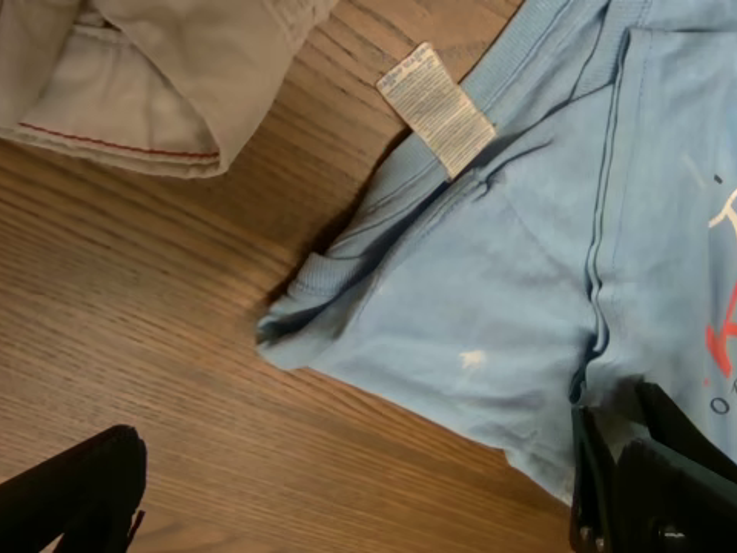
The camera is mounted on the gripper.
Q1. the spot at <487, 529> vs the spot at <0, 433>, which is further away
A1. The spot at <487, 529>.

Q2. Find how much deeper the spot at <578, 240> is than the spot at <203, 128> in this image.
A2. 0.084m.

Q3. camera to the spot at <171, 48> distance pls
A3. 0.127m.

